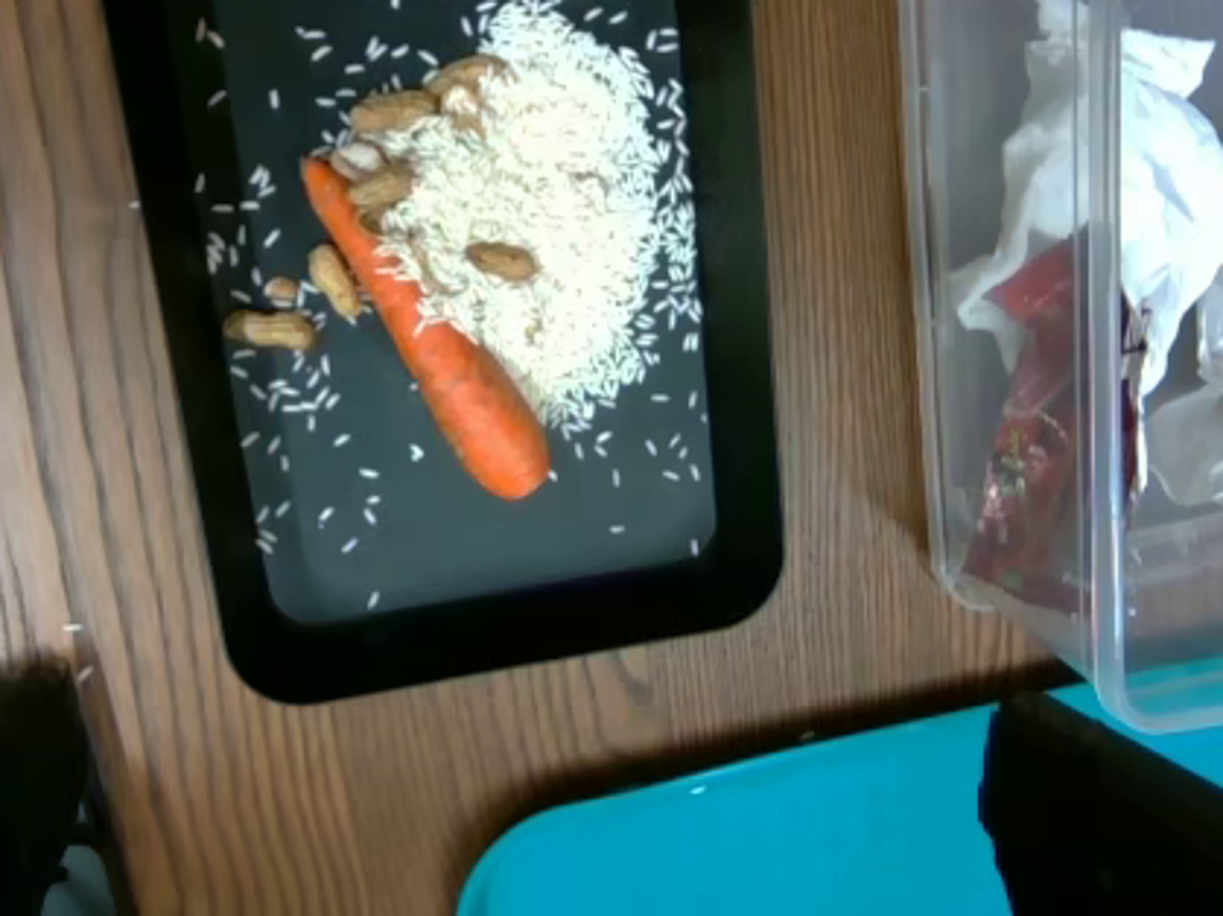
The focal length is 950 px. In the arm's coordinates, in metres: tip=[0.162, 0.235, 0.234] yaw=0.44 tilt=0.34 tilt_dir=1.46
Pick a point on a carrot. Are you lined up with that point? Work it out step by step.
Carrot: pixel (485, 418)
Where the gripper would land: (406, 379)
Offset right in the picture ≈ 0.025 m
Offset up in the picture ≈ -0.011 m
Picture right, in the arm's axes = (cos(yaw), sin(yaw)) = (cos(0.44), sin(0.44)) = (0.905, 0.426)
Picture up, in the arm's axes = (-sin(yaw), cos(yaw)) = (-0.426, 0.905)
Move = offset right × picture right + offset up × picture up = 0.025 × (0.905, 0.426) + (-0.011) × (-0.426, 0.905) = (0.027, 0.001) m
Goal = tip + move = (0.162, 0.235) + (0.027, 0.001) = (0.189, 0.236) m
Distance to move = √(0.027² + 0.001²) = 0.027 m
Lined up (within 0.02 m)? 0.027 ≥ 0.02, so no
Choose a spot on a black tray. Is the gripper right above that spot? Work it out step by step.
Black tray: pixel (556, 576)
Where the gripper would land: (406, 379)
Offset right in the picture ≈ 0.054 m
Offset up in the picture ≈ -0.075 m
Picture right, in the arm's axes = (cos(yaw), sin(yaw)) = (cos(0.44), sin(0.44)) = (0.905, 0.426)
Picture up, in the arm's axes = (-sin(yaw), cos(yaw)) = (-0.426, 0.905)
Move = offset right × picture right + offset up × picture up = 0.054 × (0.905, 0.426) + (-0.075) × (-0.426, 0.905) = (0.081, -0.045) m
Goal = tip + move = (0.162, 0.235) + (0.081, -0.045) = (0.243, 0.190) m
Distance to move = √(0.081² + (-0.045)²) = 0.093 m
Lined up (within 0.02 m)? 0.093 ≥ 0.02, so no
